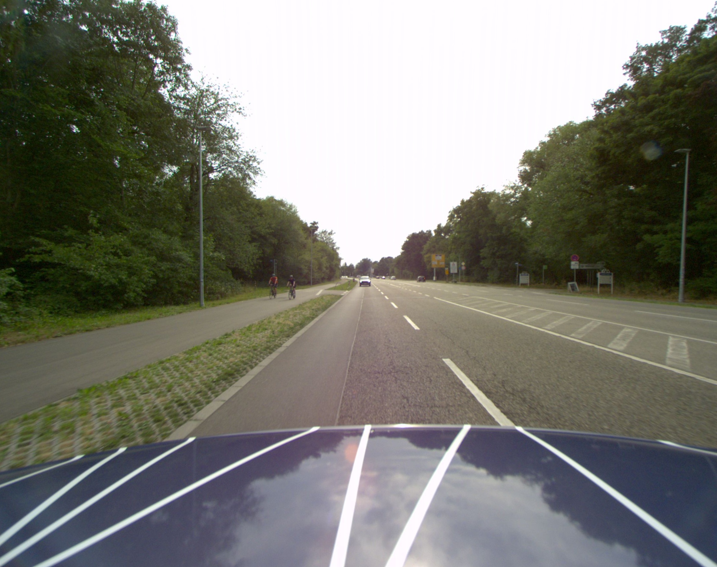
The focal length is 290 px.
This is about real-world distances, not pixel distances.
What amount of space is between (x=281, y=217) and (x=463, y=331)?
38.2 metres

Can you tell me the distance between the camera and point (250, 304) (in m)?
17.5

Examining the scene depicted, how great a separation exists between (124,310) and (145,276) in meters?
1.91

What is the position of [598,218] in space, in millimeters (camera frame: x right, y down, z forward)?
(21986, -5891, 25911)

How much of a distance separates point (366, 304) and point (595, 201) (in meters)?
23.4

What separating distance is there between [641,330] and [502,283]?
38.4 meters

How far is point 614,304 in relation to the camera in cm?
1461

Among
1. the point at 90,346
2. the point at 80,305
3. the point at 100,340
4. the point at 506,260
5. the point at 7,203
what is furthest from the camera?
the point at 506,260

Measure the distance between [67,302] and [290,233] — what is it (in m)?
32.3

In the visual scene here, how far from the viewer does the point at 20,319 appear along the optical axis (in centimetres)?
851

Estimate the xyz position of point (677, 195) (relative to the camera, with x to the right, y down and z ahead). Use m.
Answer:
(21.10, -5.77, 18.52)

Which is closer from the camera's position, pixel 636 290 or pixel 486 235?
pixel 636 290

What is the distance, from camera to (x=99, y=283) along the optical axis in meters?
11.0

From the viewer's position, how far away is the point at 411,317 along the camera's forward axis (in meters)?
11.6

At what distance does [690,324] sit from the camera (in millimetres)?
8978

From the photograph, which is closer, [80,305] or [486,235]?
[80,305]

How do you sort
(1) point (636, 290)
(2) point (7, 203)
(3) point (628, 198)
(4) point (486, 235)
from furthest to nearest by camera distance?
(4) point (486, 235) > (1) point (636, 290) > (3) point (628, 198) > (2) point (7, 203)

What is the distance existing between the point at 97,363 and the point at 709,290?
90.6 ft

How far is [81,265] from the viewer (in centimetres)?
1051

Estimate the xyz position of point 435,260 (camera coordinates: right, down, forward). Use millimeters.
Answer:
(18287, -5375, 68712)

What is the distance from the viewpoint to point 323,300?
67.6ft

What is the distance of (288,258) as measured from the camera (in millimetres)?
42988

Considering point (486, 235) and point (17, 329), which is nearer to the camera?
point (17, 329)
